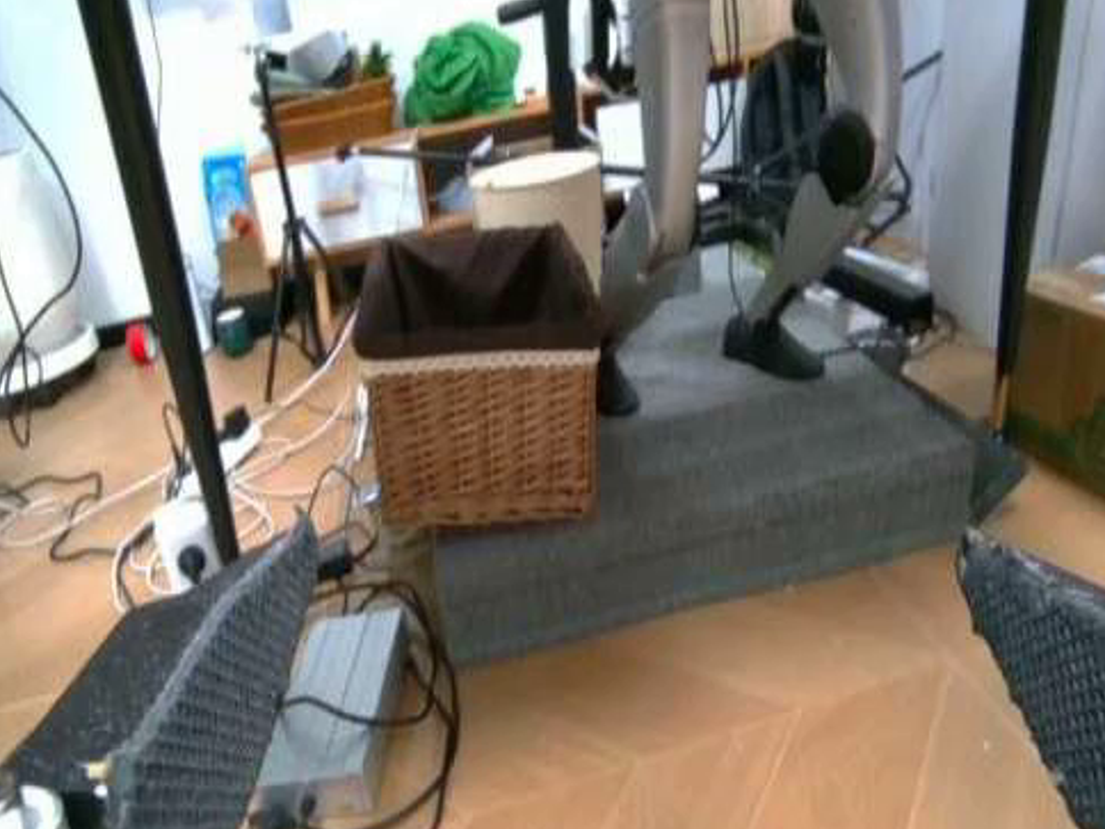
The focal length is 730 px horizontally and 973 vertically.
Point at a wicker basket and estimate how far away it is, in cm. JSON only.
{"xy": [510, 348], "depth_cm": 93.0}
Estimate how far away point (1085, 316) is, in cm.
108.1
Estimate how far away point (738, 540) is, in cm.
102.3
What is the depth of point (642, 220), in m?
1.062
